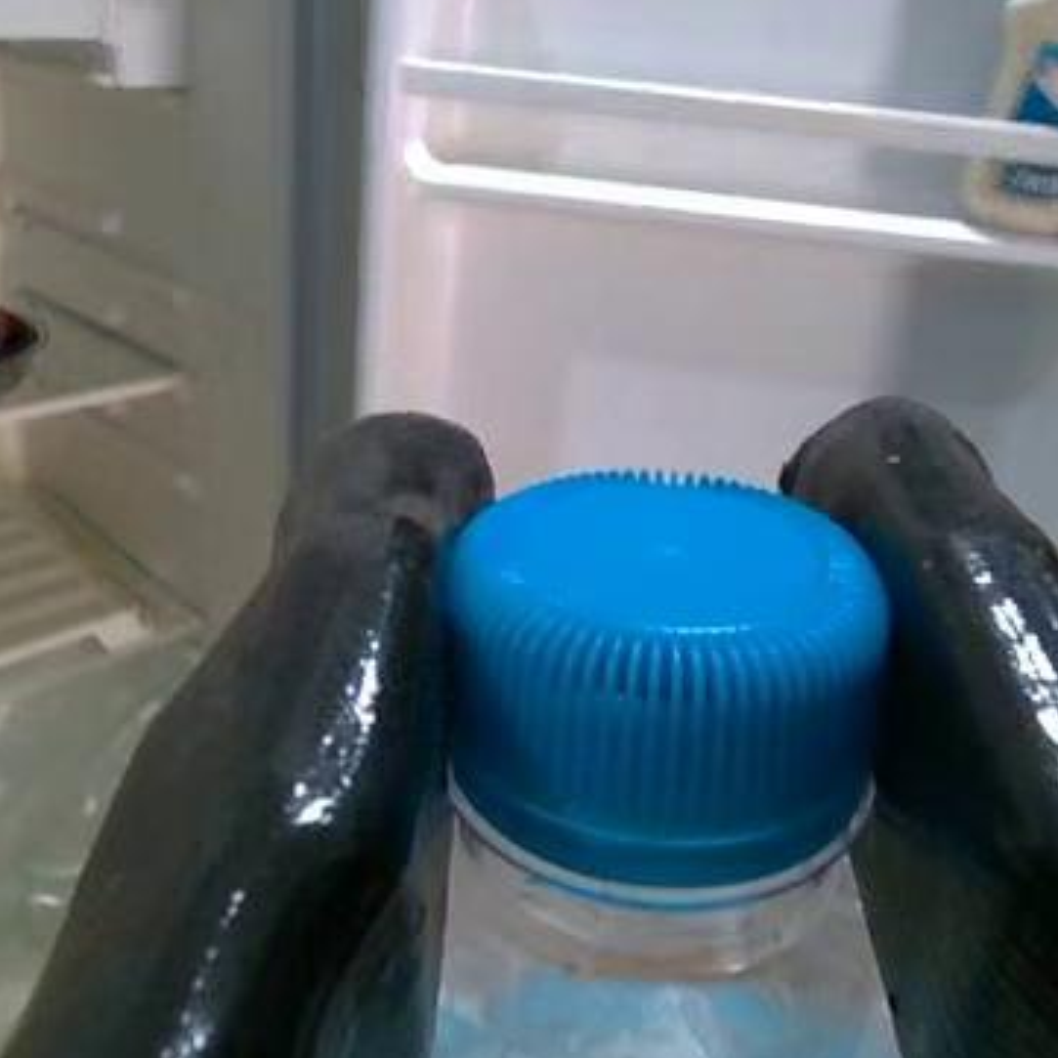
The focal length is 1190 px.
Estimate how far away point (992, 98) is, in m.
0.528
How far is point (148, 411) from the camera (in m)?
0.788
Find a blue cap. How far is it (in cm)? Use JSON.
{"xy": [669, 640], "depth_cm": 6.7}
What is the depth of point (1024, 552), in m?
0.073
